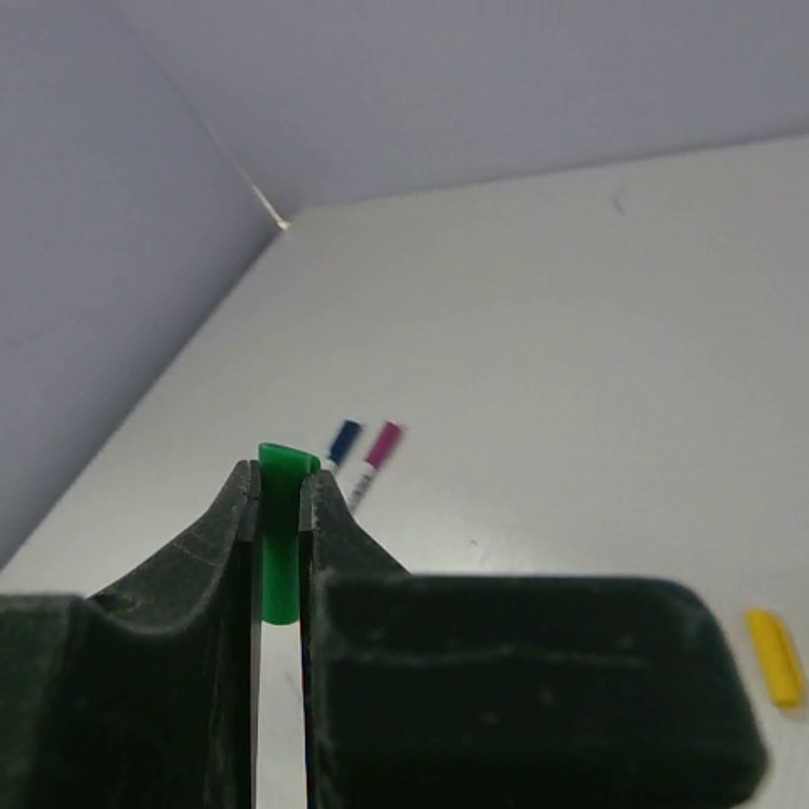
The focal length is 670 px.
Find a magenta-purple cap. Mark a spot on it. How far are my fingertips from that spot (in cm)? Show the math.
Where the fingertips would meet: at (304, 474), depth ≈ 14.9 cm
Magenta-purple cap: at (390, 437), depth ≈ 52.2 cm
Forward = object depth - fingertip depth = 52.2 - 14.9 = 37.3 cm
Right of the fingertips ≈ 6.0 cm
Down from the fingertips ≈ 1.3 cm
Total distance = sqrt(forward^2 + right^2 + down^2) = sqrt(37.3^2 + 6.0^2 + 1.3^2) = 37.8 cm
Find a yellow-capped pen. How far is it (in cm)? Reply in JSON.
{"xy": [774, 649], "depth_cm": 29.0}
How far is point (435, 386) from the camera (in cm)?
54.0
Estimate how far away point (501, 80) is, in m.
0.60
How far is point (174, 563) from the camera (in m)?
0.09
